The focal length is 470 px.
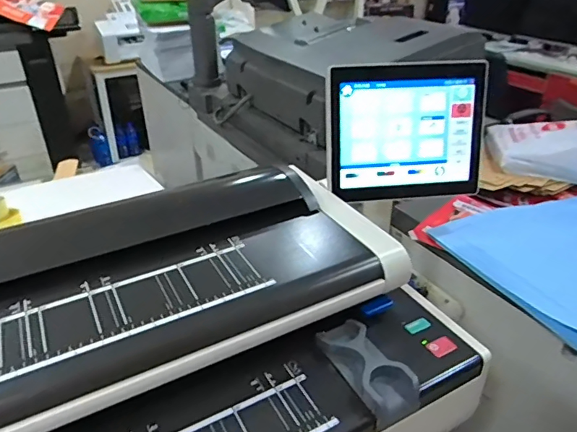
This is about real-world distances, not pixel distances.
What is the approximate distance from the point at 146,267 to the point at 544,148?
3.083 feet

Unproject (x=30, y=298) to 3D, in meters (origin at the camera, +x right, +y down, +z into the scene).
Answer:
(-0.284, 0.091, 0.522)

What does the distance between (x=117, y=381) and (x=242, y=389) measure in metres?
0.136

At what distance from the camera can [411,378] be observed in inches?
19.97

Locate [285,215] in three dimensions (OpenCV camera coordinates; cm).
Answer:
(-0.3, 0.0, 64.5)

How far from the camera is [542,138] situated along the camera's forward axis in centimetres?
113.0

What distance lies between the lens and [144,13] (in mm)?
2139

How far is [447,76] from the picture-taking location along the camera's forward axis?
79.8cm

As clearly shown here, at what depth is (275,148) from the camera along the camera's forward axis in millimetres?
1418

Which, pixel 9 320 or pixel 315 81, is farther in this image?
pixel 315 81

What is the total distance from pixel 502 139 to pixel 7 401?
121.4cm

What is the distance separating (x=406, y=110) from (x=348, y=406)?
514 mm

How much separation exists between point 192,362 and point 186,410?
0.057 m

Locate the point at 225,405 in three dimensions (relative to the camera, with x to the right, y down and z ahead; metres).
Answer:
(-0.068, 0.205, 0.511)

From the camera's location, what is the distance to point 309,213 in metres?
0.651

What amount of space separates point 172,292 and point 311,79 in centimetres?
85.9

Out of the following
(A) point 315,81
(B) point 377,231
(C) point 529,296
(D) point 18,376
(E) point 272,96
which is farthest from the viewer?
(E) point 272,96

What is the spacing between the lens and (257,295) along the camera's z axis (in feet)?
1.701

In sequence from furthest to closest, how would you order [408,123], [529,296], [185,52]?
1. [185,52]
2. [408,123]
3. [529,296]

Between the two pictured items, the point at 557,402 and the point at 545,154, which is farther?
the point at 545,154

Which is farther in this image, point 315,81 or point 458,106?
point 315,81

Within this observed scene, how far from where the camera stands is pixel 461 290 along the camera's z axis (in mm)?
880

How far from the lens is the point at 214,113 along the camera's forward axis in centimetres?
167.8
